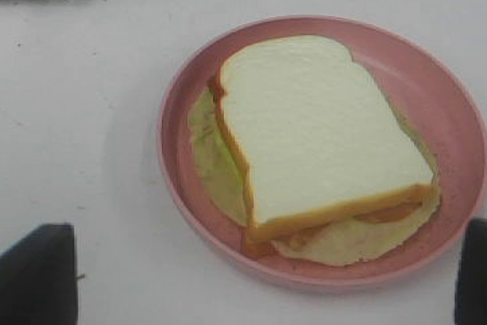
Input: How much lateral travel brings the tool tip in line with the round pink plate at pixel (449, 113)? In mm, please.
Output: 127 millimeters to the right
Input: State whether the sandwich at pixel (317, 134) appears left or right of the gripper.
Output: right
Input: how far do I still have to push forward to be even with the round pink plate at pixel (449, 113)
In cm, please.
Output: around 30.9 centimeters
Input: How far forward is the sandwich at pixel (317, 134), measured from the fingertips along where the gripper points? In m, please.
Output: around 0.254 meters
